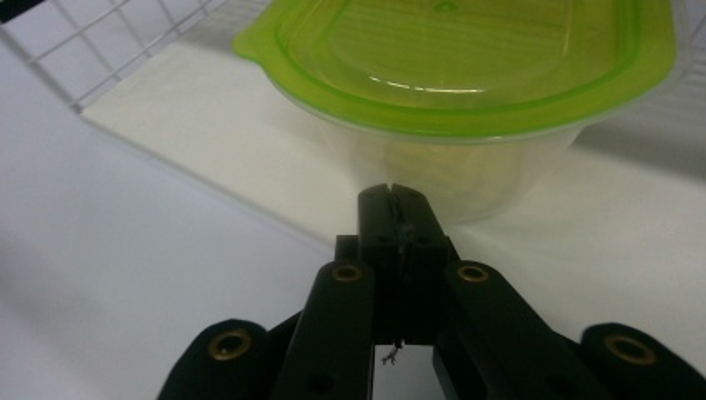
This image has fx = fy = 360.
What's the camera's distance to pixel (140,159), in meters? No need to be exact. 0.19 meters
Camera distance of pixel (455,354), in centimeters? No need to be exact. 7 centimeters
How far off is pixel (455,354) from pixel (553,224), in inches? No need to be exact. 3 inches
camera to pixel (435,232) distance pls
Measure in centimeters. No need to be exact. 8 centimeters
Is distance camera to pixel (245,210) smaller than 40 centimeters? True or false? true
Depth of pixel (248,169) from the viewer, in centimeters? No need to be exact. 16 centimeters
